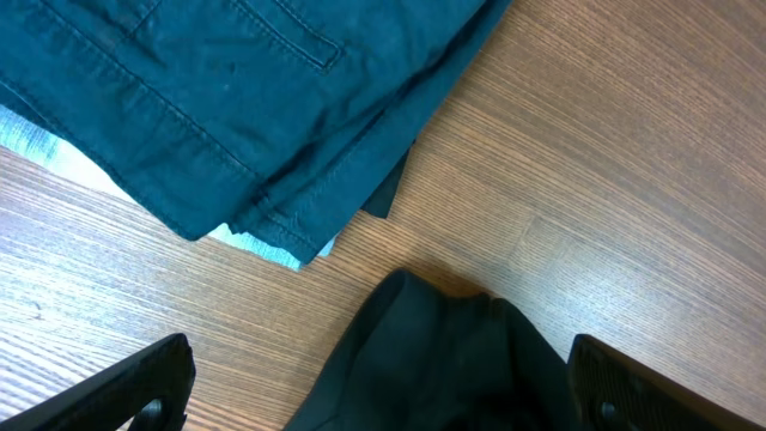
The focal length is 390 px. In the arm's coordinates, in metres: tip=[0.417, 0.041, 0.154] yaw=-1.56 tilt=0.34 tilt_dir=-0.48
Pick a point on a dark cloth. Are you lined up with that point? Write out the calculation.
Dark cloth: pixel (245, 107)
Going straight down, the gripper lands at: (341, 227)
Gap right in the image ≈ -0.043 m
Gap up in the image ≈ 0.067 m
Image right, in the arm's axes = (cos(yaw), sin(yaw)) = (cos(-1.56), sin(-1.56)) = (0.011, -1.000)
Image up, in the arm's axes = (-sin(yaw), cos(yaw)) = (1.000, 0.011)
Move = gap right * image right + gap up * image up = -0.043 * (0.011, -1.000) + 0.067 * (1.000, 0.011) = (0.067, 0.044) m
New position = tip + move = (0.417, 0.041) + (0.067, 0.044) = (0.484, 0.085) m
Distance to move = sqrt(0.067^2 + 0.044^2) = 0.080 m
Lined up (within 0.02 m)? 0.080 >= 0.02, so no
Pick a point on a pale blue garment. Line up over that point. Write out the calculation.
Pale blue garment: pixel (28, 139)
Going straight down, the gripper lands at: (341, 227)
Gap right in the image ≈ -0.162 m
Gap up in the image ≈ 0.055 m
Image right, in the arm's axes = (cos(yaw), sin(yaw)) = (cos(-1.56), sin(-1.56)) = (0.011, -1.000)
Image up, in the arm's axes = (-sin(yaw), cos(yaw)) = (1.000, 0.011)
Move = gap right * image right + gap up * image up = -0.162 * (0.011, -1.000) + 0.055 * (1.000, 0.011) = (0.053, 0.163) m
New position = tip + move = (0.417, 0.041) + (0.053, 0.163) = (0.470, 0.204) m
Distance to move = sqrt(0.053^2 + 0.163^2) = 0.171 m
Already lined up (within 0.02 m)? 0.171 >= 0.02, so no
